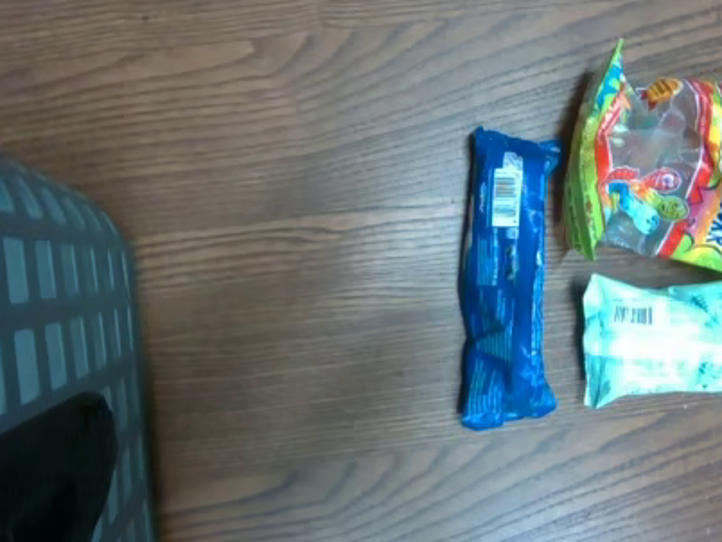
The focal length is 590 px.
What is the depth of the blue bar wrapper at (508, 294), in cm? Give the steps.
Physical size ~ 17.8 cm
Edge pixels: (507, 421), (511, 137)
Apparent size = sqrt((511 - 507)**2 + (421 - 137)**2) = 284 px
Distance from the camera = focal length * physical size / apparent size = 590 * 17.8 / 284 = 37.0 cm
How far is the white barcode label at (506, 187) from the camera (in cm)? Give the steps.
Physical size ~ 3.8 cm
Edge pixels: (504, 227), (508, 166)
Apparent size = sqrt((508 - 504)**2 + (227 - 166)**2) = 61 px
Distance from the camera = focal length * physical size / apparent size = 590 * 3.8 / 61 = 36.8 cm
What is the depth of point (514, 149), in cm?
36.7
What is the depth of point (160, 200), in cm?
37.9
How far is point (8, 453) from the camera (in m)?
0.068
